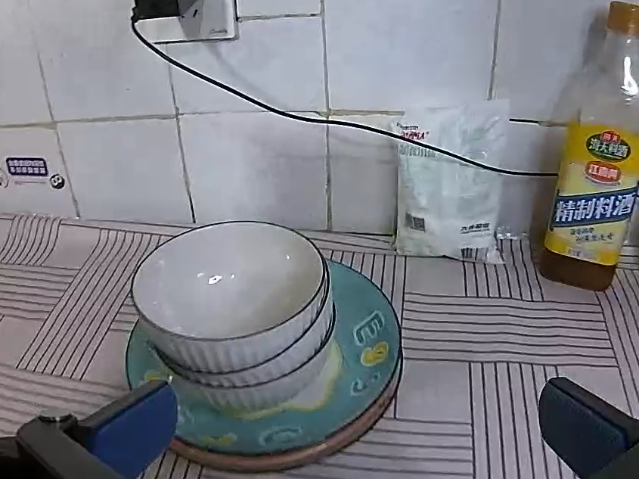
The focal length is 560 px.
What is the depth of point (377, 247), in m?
0.56
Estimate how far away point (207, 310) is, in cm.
36.9
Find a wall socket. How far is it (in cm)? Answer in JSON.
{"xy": [216, 13], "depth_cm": 45.7}
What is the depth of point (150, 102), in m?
0.52
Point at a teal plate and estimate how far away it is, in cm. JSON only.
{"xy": [364, 339], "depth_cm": 41.5}
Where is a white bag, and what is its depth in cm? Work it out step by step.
Location: (451, 180)
Edge pixels: (442, 256), (453, 106)
Apparent size = √((453 - 442)² + (256 - 106)²) = 150 px
Physical size ≈ 14.2 cm
Depth = focal length × physical size / apparent size = 560 × 14.2 / 150 = 53.0 cm
